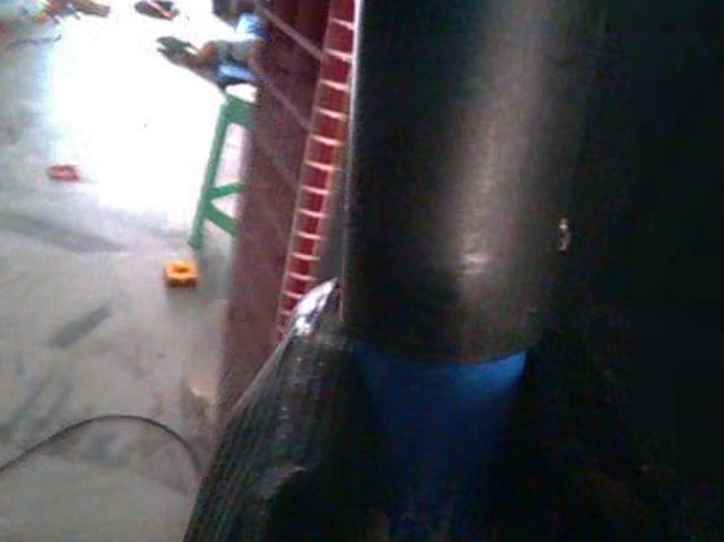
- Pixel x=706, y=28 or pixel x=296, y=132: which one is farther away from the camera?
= pixel x=296, y=132
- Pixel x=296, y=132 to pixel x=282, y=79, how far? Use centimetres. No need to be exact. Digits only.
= 5
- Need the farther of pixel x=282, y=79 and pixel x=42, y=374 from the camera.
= pixel x=42, y=374
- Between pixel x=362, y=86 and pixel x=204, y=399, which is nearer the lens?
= pixel x=362, y=86
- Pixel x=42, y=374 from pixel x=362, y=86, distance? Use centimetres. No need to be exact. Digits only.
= 117
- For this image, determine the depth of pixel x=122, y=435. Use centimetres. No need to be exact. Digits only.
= 98
